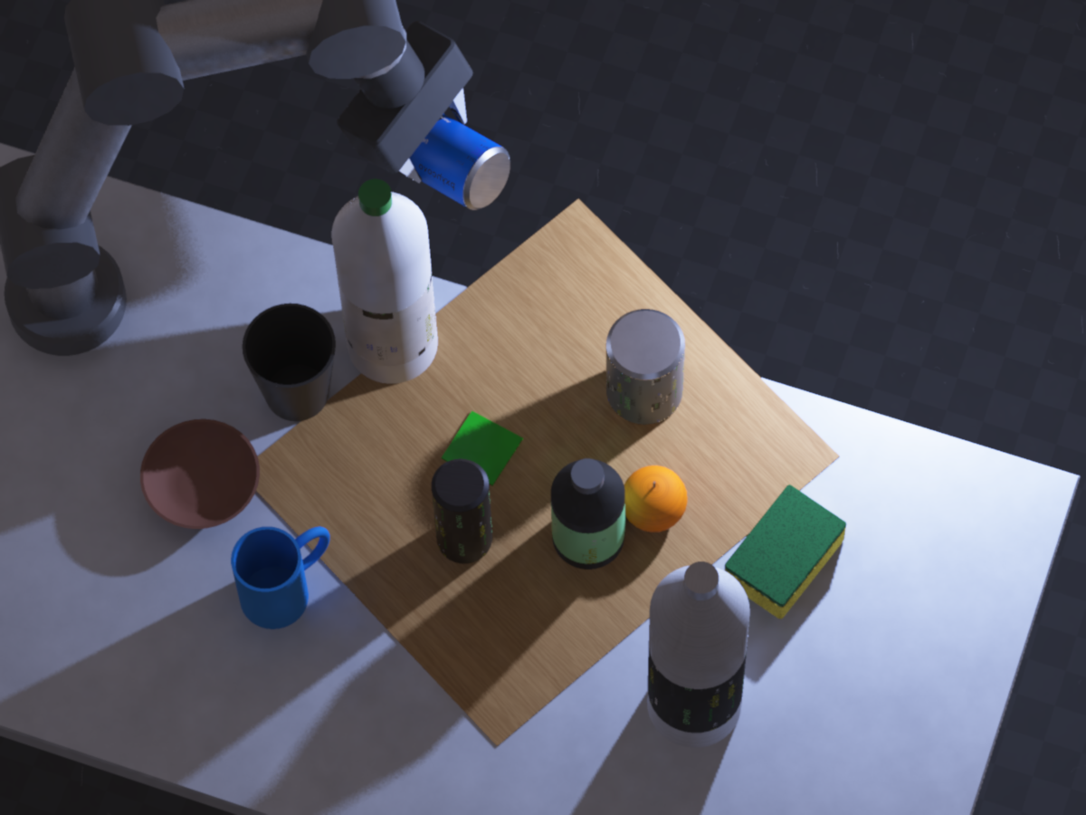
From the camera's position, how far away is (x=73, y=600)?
3.697 m

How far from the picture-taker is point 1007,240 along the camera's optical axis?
452.8cm

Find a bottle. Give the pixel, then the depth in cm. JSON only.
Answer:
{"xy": [385, 284], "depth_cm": 358.9}

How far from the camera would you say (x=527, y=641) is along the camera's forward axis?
12.045 feet

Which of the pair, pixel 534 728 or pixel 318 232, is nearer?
pixel 534 728

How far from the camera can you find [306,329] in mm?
3732

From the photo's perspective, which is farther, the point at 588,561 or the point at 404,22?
the point at 404,22

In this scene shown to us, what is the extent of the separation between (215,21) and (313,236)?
3.713 ft

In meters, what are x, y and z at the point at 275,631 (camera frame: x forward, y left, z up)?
(3.681, 0.251, -0.211)

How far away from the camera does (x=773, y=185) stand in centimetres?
456.3

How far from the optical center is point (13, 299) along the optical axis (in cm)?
379.1

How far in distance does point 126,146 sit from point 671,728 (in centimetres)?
131.5

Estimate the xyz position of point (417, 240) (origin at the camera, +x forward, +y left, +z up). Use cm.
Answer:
(357.5, 11.4, 15.2)

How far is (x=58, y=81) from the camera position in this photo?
4.635m

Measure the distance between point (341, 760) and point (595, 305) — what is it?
523 millimetres

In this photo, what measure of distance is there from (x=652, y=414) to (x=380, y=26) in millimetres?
514

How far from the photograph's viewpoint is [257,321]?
3.701 meters

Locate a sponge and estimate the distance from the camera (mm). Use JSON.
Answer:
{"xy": [785, 551], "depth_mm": 3664}
